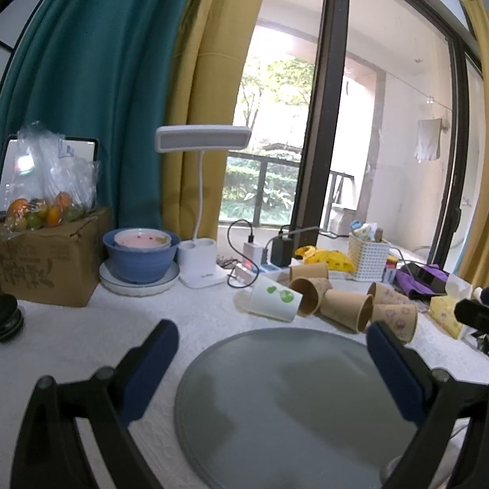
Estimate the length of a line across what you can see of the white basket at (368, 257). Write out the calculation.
Physical size ≈ 11.1 cm
Edge pixels: (359, 281), (369, 241)
Size in pixels = √((369 - 359)² + (281 - 241)²) = 41 px
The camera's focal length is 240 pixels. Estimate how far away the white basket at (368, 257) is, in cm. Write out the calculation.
Depth = focal length × physical size / size in pixels = 240 × 11.1 / 41 = 65.0 cm
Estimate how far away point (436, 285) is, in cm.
57.9
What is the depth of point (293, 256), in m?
0.711
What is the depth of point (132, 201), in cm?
46.1
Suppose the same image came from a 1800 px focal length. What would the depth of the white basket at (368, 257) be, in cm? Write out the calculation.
Depth = focal length × physical size / size in pixels = 1800 × 11.1 / 41 = 487.3 cm
